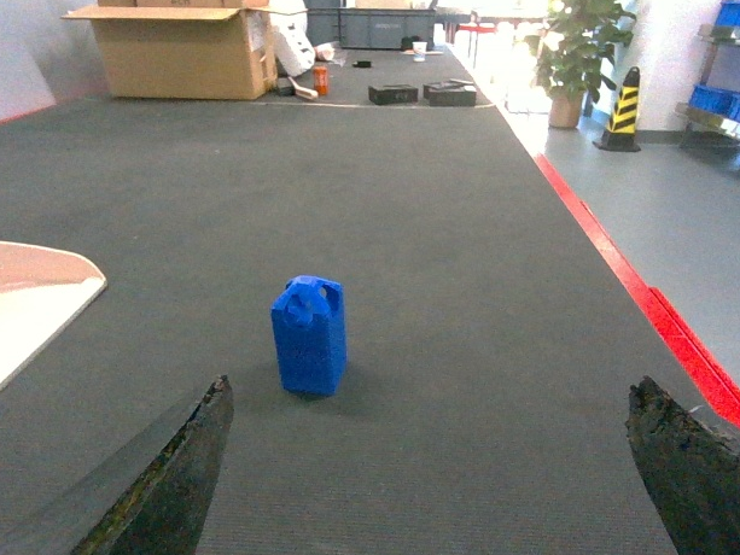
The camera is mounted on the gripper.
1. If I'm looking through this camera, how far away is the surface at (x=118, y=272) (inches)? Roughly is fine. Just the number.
23
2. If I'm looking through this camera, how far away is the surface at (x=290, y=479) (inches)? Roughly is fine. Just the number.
13
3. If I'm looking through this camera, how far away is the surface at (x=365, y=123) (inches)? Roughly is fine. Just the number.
48
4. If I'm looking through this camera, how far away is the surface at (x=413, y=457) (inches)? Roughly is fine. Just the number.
13
